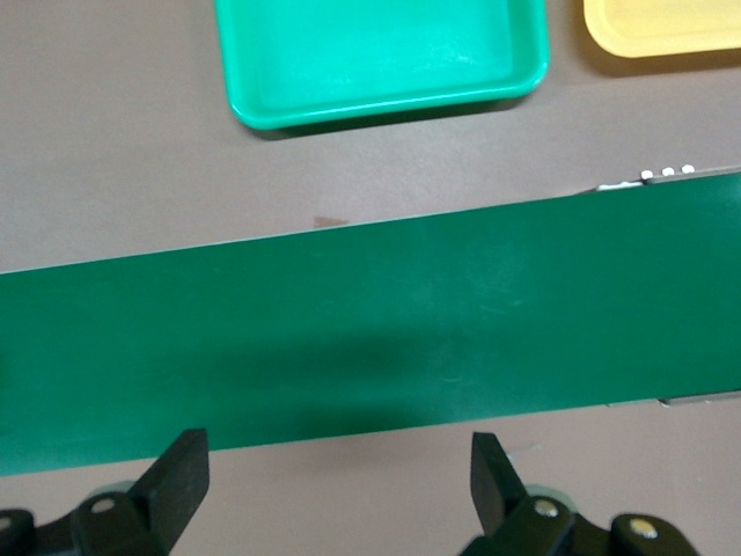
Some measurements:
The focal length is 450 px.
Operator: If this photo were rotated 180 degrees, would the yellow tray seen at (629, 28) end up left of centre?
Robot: Yes
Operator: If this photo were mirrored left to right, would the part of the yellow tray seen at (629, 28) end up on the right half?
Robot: No
